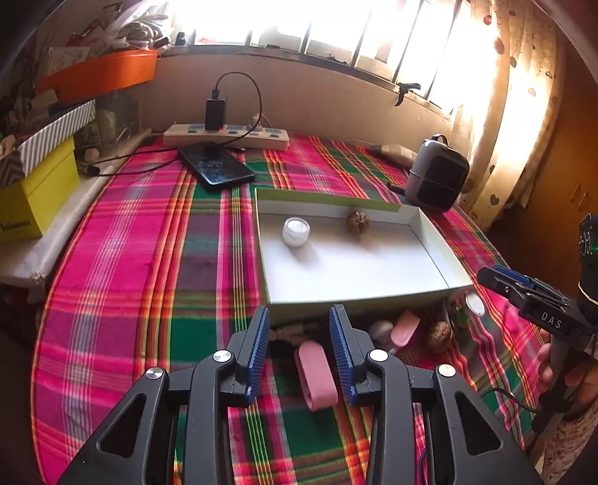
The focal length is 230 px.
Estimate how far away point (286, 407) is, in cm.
13.3
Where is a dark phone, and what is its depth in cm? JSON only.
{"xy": [215, 167], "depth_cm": 30.8}
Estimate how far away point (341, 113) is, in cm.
54.1
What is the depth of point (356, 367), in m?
0.071
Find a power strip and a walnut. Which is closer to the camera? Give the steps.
Power strip: at (179, 135), depth ≈ 35.4 cm
Walnut: at (358, 221), depth ≈ 26.5 cm
Depths: 26.5 < 35.4
Answer: walnut
